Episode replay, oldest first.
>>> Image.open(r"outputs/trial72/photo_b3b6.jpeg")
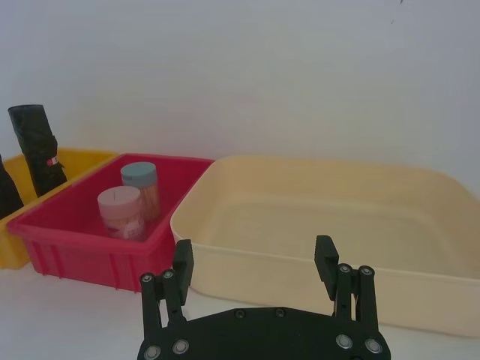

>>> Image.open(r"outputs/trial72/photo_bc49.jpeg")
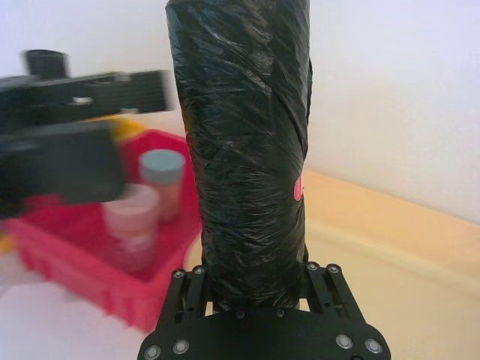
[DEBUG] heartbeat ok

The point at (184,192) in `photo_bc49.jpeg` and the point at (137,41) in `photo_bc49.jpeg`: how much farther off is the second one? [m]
Approx. 0.084 meters.
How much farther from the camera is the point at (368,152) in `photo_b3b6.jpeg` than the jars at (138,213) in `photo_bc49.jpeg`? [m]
0.207 meters.
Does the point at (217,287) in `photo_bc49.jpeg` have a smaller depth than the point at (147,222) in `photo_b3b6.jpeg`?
Yes.
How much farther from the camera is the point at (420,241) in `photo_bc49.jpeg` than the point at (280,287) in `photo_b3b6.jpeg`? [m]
0.103 meters.
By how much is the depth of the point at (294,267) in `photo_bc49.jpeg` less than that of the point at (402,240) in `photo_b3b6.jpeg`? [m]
0.272 meters.
